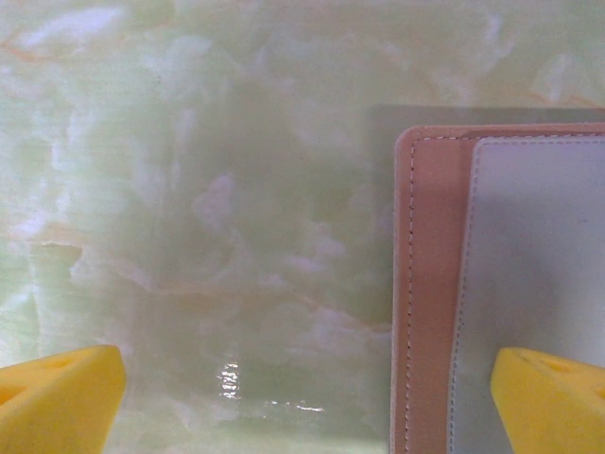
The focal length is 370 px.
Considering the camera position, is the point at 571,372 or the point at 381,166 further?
the point at 381,166

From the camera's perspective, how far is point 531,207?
0.090 meters

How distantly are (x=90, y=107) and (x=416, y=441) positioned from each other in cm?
12.9

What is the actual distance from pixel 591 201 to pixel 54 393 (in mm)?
124

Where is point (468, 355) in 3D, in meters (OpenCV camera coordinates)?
(0.044, 0.034, 0.097)

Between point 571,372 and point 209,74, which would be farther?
point 209,74

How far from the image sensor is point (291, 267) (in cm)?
10.1

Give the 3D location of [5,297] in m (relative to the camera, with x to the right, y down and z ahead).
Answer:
(-0.087, 0.021, 0.107)

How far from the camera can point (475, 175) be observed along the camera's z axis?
9.1 cm

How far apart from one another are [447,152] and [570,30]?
4.4 cm

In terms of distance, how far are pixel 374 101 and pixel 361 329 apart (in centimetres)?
6.1

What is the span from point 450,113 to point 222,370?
92 mm

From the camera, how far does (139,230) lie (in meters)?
0.103

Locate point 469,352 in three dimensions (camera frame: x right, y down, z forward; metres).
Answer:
(0.044, 0.033, 0.097)

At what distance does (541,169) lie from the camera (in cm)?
8.9

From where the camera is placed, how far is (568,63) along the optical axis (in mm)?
93

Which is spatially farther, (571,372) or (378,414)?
(378,414)

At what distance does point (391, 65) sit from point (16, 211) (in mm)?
112

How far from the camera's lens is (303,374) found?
10.2 cm

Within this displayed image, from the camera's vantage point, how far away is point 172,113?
10.0 centimetres

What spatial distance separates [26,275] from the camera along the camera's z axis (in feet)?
0.349
